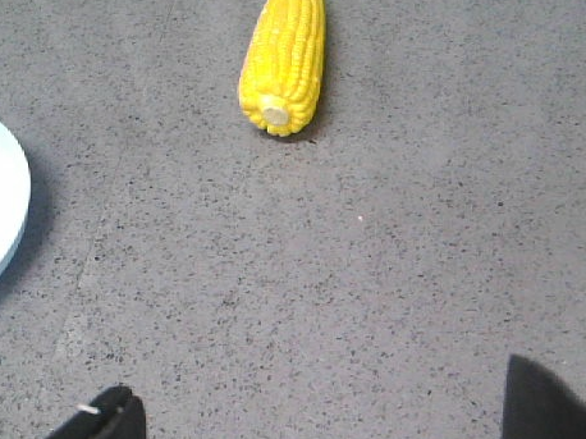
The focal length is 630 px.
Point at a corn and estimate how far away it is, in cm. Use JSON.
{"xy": [278, 87], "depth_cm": 38.8}
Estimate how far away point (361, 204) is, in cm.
37.9
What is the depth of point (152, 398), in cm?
30.3
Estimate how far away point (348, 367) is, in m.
0.31
